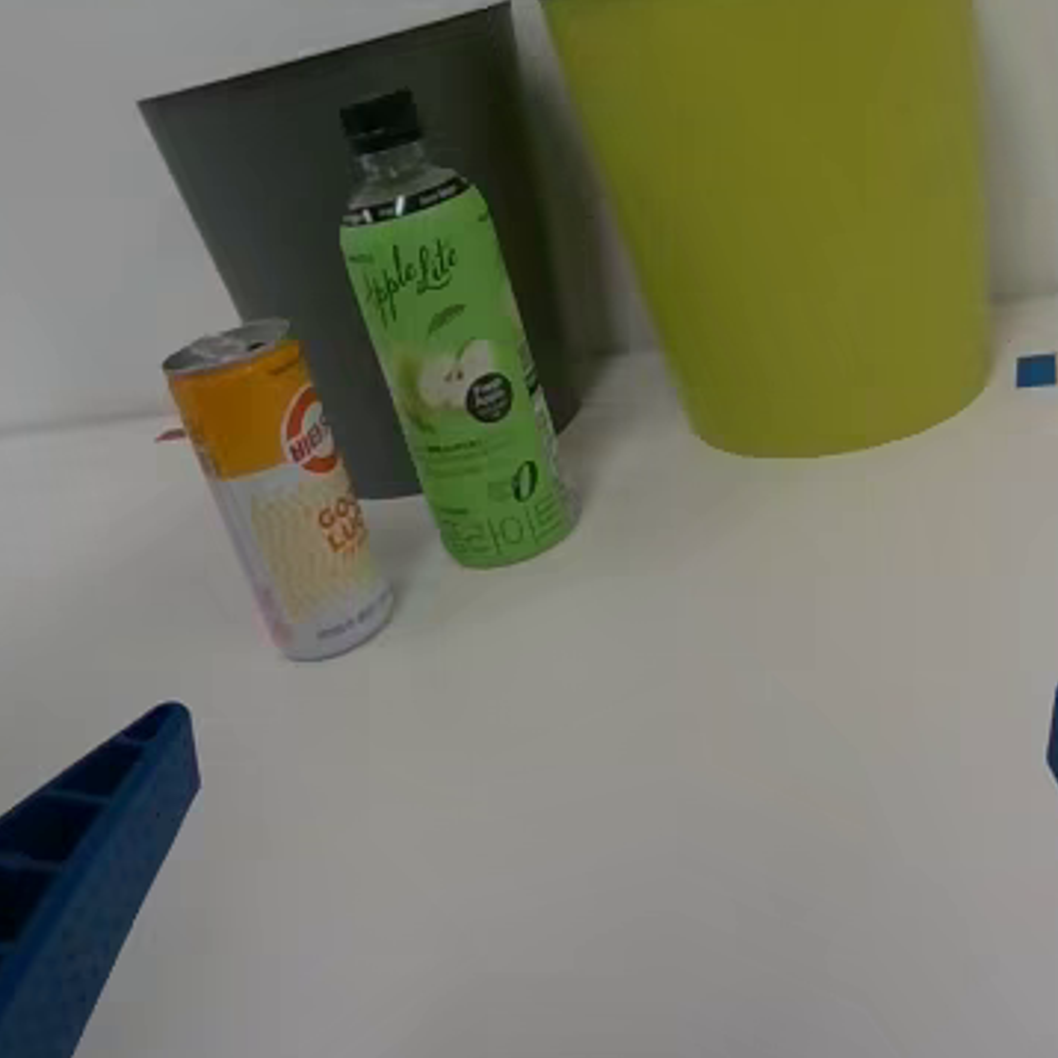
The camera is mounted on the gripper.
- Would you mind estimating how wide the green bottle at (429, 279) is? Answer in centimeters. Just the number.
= 6.2
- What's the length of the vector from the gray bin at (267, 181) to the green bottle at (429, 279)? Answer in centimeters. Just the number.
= 12.2
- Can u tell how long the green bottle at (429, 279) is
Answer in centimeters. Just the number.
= 20.2
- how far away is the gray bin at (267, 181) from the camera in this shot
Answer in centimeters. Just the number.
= 53.3
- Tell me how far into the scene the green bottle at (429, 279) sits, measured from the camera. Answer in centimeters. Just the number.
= 46.5
